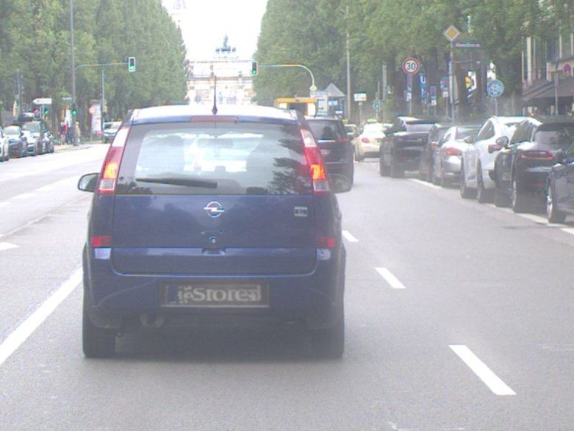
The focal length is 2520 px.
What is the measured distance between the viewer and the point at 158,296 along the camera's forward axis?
15014 mm

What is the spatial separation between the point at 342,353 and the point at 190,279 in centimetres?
108

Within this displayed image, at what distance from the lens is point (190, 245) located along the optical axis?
15089mm

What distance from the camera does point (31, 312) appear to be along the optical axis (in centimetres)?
1992

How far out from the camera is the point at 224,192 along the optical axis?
15.1m

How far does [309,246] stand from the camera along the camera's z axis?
15.0 m

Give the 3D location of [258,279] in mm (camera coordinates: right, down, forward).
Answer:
(-169, 383, 15036)

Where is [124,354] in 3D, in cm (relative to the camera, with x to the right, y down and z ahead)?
(-99, 84, 1535)

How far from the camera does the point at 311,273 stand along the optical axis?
15.1 metres

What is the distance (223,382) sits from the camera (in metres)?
15.0

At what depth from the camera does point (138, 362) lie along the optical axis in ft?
52.3

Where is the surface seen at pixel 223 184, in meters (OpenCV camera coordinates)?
(-0.39, -0.19, 15.40)

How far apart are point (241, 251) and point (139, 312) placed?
2.38 ft

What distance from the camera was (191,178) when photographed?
1521 cm
